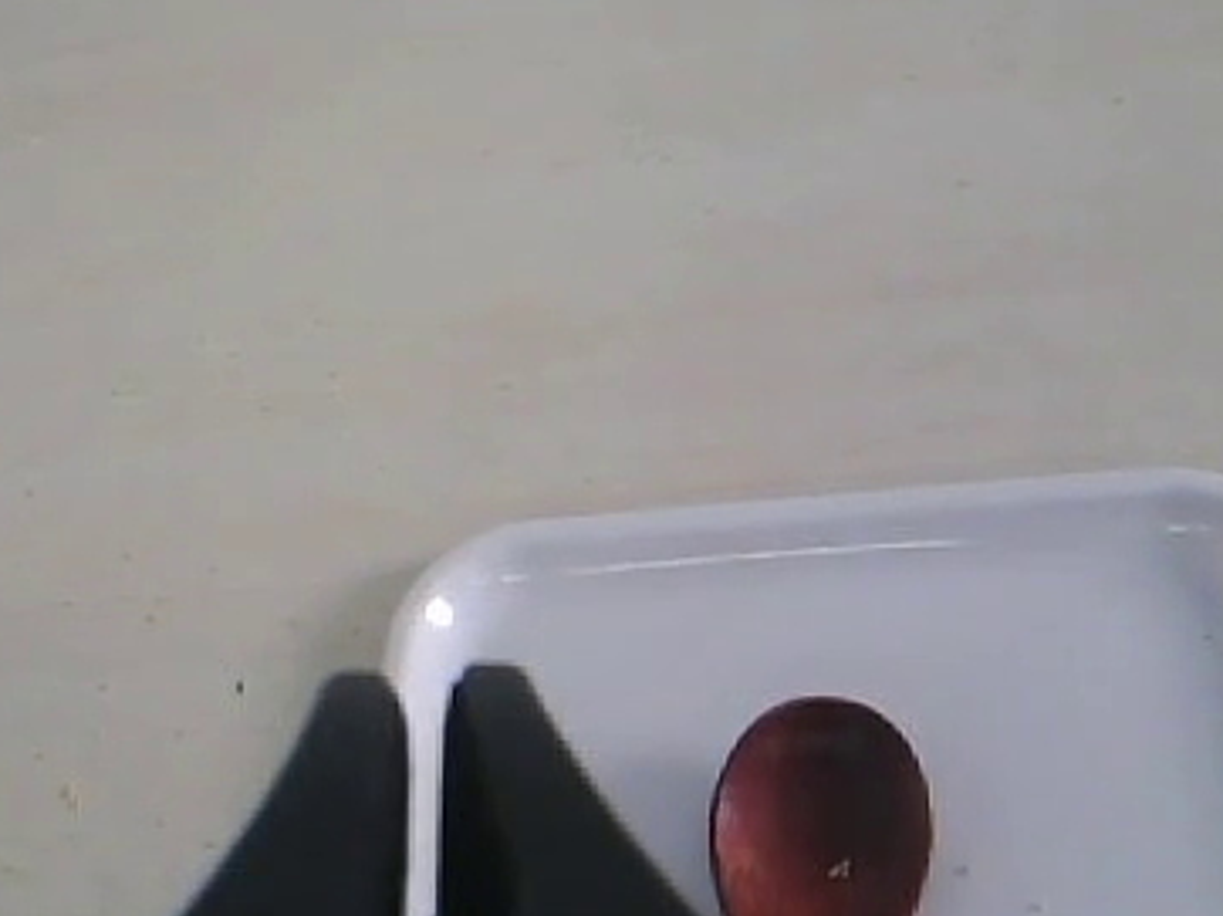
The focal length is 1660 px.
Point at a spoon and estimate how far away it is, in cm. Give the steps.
Pixel: (815, 853)
Edge pixels: (715, 803), (917, 905)
Size in pixels = sqrt((917 - 715)^2 + (905 - 803)^2) = 226 px
Actual size ≈ 4.0 cm
Depth = focal length * actual size / size in pixels = 1660 * 4.0 / 226 = 29.4 cm
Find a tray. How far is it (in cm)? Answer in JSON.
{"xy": [1113, 623], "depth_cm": 34.2}
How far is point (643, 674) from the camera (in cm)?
36.6
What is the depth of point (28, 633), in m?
0.430
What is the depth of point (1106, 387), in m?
0.383
